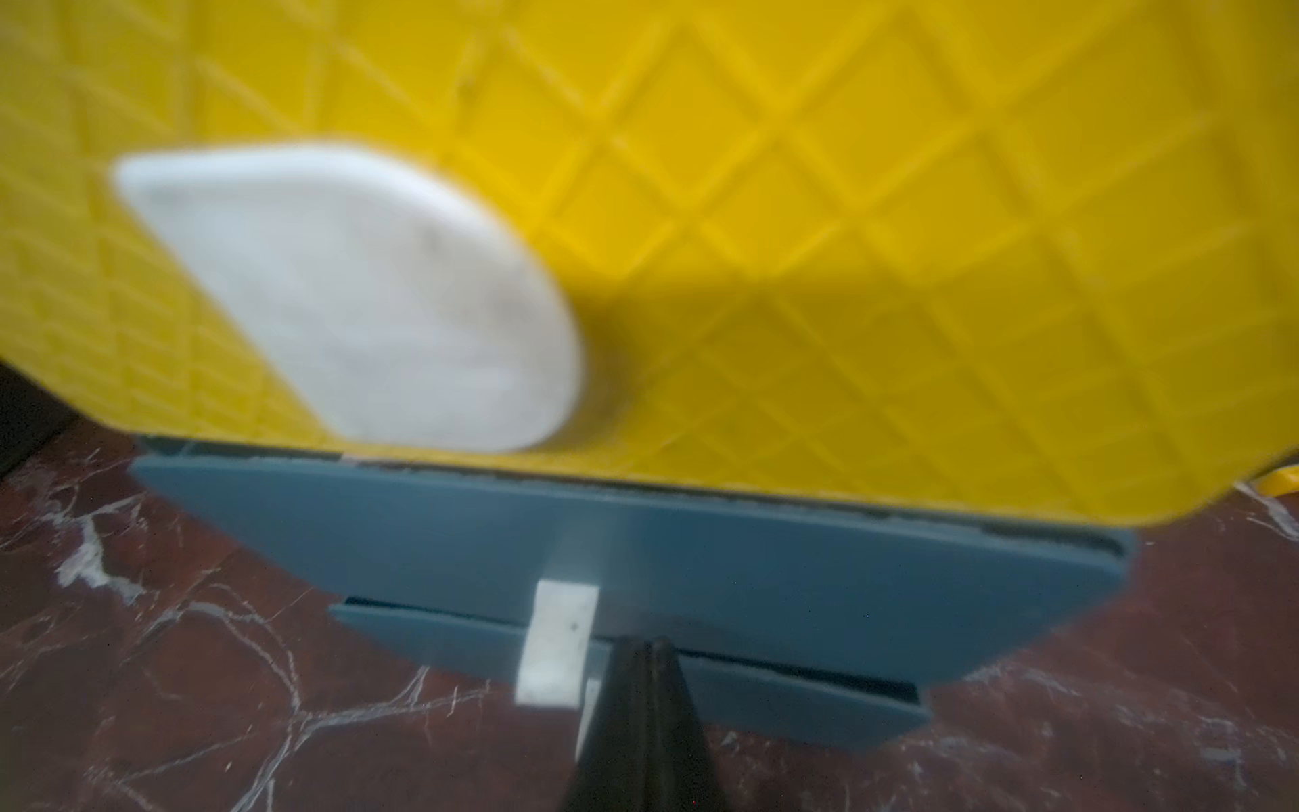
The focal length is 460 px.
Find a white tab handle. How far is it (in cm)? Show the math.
Position in the image: (559, 634)
Edges: (524, 639), (587, 650)
Span in pixels = sqrt((587 - 524)^2 + (650 - 639)^2) = 64 px
Physical span: about 1.3 cm
Distance = focal length * physical span / span in pixels = 460 * 1.3 / 64 = 9.3 cm
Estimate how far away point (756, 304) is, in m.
0.046
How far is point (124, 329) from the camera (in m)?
0.067
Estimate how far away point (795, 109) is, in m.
0.035
